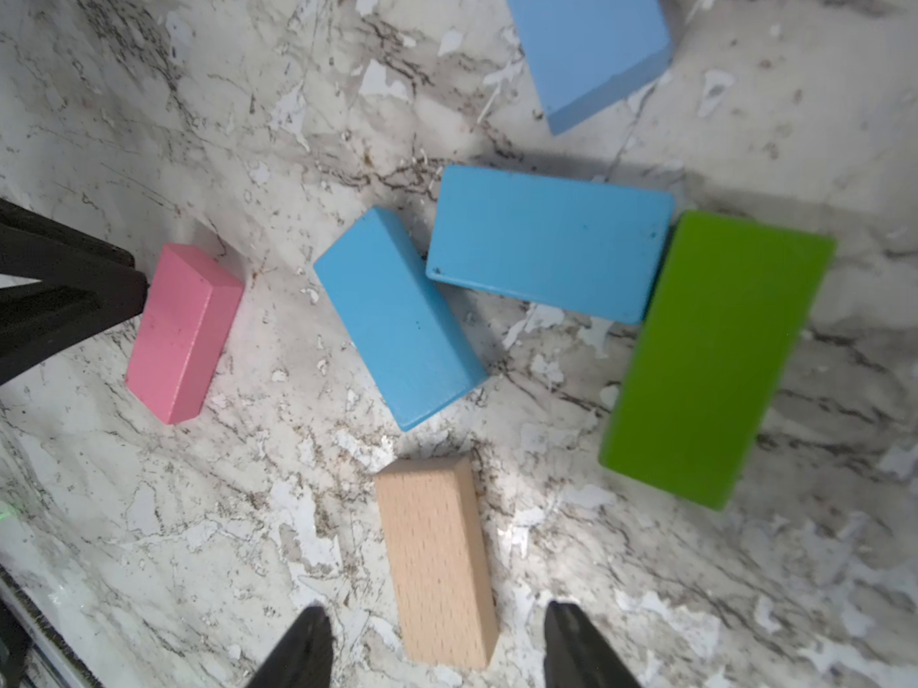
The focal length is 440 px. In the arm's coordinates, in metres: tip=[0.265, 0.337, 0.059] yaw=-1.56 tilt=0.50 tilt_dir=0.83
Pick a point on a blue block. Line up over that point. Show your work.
Blue block: at (559, 243)
Where the gripper would land: (488, 534)
Gap right in the image ≈ 0.019 m
Gap up in the image ≈ 0.081 m
Image right, in the arm's axes = (cos(yaw), sin(yaw)) = (cos(-1.56), sin(-1.56)) = (0.011, -1.000)
Image up, in the arm's axes = (-sin(yaw), cos(yaw)) = (1.000, 0.011)
Move = gap right × image right + gap up × image up = 0.019 × (0.011, -1.000) + 0.081 × (1.000, 0.011) = (0.081, -0.018) m
New position = tip + move = (0.265, 0.337) + (0.081, -0.018) = (0.346, 0.319) m
Length of the move = √(0.081² + (-0.018)²) = 0.083 m
Lined up before moving (within 0.02 m)? 0.083 ≥ 0.02, so no
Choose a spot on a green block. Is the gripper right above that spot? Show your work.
Green block: at (739, 278)
Where the gripper would land: (488, 534)
Gap right in the image ≈ 0.058 m
Gap up in the image ≈ 0.071 m
Image right, in the arm's axes = (cos(yaw), sin(yaw)) = (cos(-1.56), sin(-1.56)) = (0.011, -1.000)
Image up, in the arm's axes = (-sin(yaw), cos(yaw)) = (1.000, 0.011)
Move = gap right × image right + gap up × image up = 0.058 × (0.011, -1.000) + 0.071 × (1.000, 0.011) = (0.072, -0.057) m
New position = tip + move = (0.265, 0.337) + (0.072, -0.057) = (0.337, 0.280) m
Length of the move = √(0.072² + (-0.057)²) = 0.092 m
Lined up (within 0.02 m)? 0.092 ≥ 0.02, so no
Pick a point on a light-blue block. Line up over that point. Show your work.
Light-blue block: at (414, 347)
Where the gripper would land: (488, 534)
Gap right in the image ≈ -0.021 m
Gap up in the image ≈ 0.055 m
Image right, in the arm's axes = (cos(yaw), sin(yaw)) = (cos(-1.56), sin(-1.56)) = (0.011, -1.000)
Image up, in the arm's axes = (-sin(yaw), cos(yaw)) = (1.000, 0.011)
Move = gap right × image right + gap up × image up = -0.021 × (0.011, -1.000) + 0.055 × (1.000, 0.011) = (0.055, 0.022) m
New position = tip + move = (0.265, 0.337) + (0.055, 0.022) = (0.320, 0.359) m
Length of the move = √(0.055² + 0.022²) = 0.059 m
Lined up before moving (within 0.02 m)? 0.059 ≥ 0.02, so no
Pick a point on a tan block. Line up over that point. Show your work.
Tan block: at (427, 498)
Where the gripper would land: (488, 534)
Gap right in the image ≈ -0.017 m
Gap up in the image ≈ 0.012 m
Image right, in the arm's axes = (cos(yaw), sin(yaw)) = (cos(-1.56), sin(-1.56)) = (0.011, -1.000)
Image up, in the arm's axes = (-sin(yaw), cos(yaw)) = (1.000, 0.011)
Move = gap right × image right + gap up × image up = -0.017 × (0.011, -1.000) + 0.012 × (1.000, 0.011) = (0.012, 0.017) m
New position = tip + move = (0.265, 0.337) + (0.012, 0.017) = (0.277, 0.354) m
Length of the move = √(0.012² + 0.017²) = 0.021 m
Lined up before moving (within 0.02 m)? 0.021 ≥ 0.02, so no
